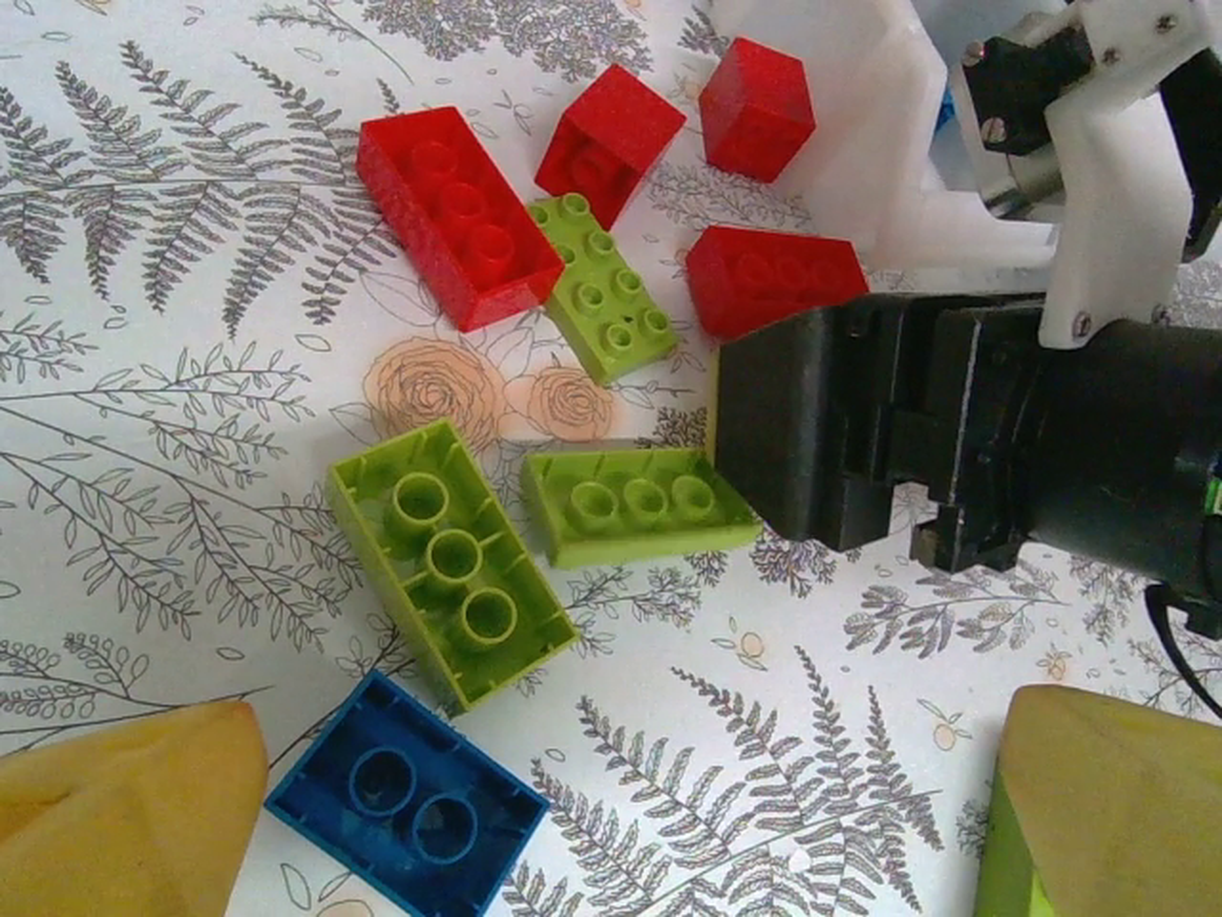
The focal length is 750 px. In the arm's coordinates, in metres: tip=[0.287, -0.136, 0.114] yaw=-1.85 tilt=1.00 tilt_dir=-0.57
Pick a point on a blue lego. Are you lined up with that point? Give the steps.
Blue lego: at (392, 791)
Where the gripper would land, going straight down: (481, 781)
Error right in the image ≈ -0.017 m
Error up in the image ≈ -0.002 m
Image right, in the arm's axes = (cos(yaw), sin(yaw)) = (cos(-1.85), sin(-1.85)) = (-0.276, -0.961)
Image up, in the arm's axes = (-sin(yaw), cos(yaw)) = (0.961, -0.276)
Move = error right × image right + error up × image up = -0.017 × (-0.276, -0.961) + (-0.002) × (0.961, -0.276) = (0.003, 0.017) m
Goal = tip + move = (0.287, -0.136) + (0.003, 0.017) = (0.290, -0.119) m
Distance to move = √(0.003² + 0.017²) = 0.017 m
Lined up (within 0.02 m)? 0.017 < 0.02, so yes
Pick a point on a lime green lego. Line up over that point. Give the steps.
Lime green lego: at (478, 612)
Where the gripper would land, going straight down: (481, 781)
Error right in the image ≈ -0.002 m
Error up in the image ≈ 0.038 m
Image right, in the arm's axes = (cos(yaw), sin(yaw)) = (cos(-1.85), sin(-1.85)) = (-0.276, -0.961)
Image up, in the arm's axes = (-sin(yaw), cos(yaw)) = (0.961, -0.276)
Move = error right × image right + error up × image up = -0.002 × (-0.276, -0.961) + 0.038 × (0.961, -0.276) = (0.037, -0.009) m
Goal = tip + move = (0.287, -0.136) + (0.037, -0.009) = (0.324, -0.145) m
Distance to move = √(0.037² + (-0.009)²) = 0.038 m
Lined up to begin with (within 0.02 m)? 0.038 ≥ 0.02, so no
